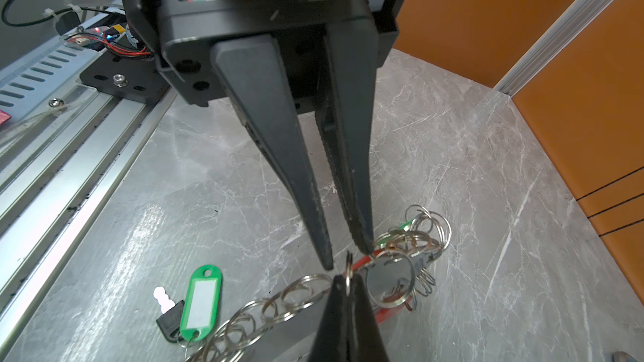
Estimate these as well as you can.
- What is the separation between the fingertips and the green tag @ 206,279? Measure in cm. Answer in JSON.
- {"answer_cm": 15.7}
